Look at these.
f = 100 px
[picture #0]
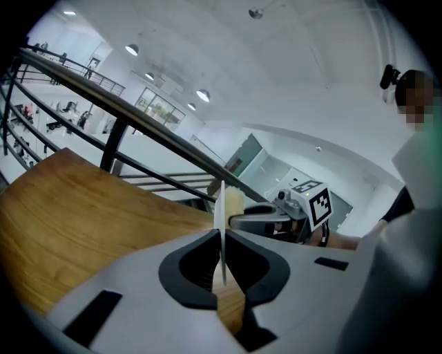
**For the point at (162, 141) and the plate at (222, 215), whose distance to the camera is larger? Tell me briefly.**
The point at (162, 141) lies farther out.

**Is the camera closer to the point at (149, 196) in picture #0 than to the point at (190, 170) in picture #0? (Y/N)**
Y

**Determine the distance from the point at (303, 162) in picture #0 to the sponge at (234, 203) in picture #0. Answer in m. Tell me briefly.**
I get 3.7 metres.

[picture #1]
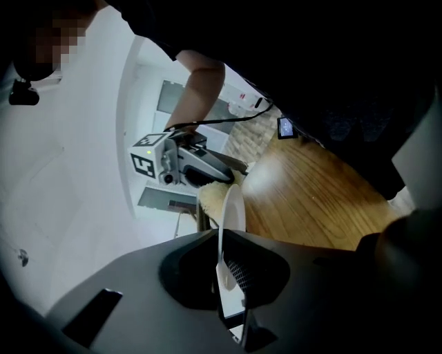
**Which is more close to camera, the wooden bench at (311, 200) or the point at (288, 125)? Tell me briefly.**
Going with the wooden bench at (311, 200).

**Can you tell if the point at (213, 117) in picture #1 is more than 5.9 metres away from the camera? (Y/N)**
N

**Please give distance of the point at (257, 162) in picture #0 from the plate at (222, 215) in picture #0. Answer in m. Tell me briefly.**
The distance is about 4.2 metres.

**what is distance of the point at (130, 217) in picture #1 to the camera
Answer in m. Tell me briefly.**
The point at (130, 217) in picture #1 sits about 2.0 metres away.

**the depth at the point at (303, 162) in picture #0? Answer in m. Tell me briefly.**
Roughly 2.8 metres.

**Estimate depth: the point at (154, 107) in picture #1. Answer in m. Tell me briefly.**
That's 2.3 metres.

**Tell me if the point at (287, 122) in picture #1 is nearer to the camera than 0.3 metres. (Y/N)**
N

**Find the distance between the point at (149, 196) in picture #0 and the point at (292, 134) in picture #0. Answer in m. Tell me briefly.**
That's roughly 2.2 metres.

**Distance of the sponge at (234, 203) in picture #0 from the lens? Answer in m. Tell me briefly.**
I'd say 0.2 metres.

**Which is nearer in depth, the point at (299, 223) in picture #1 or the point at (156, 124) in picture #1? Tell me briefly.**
The point at (299, 223) in picture #1, it seems.

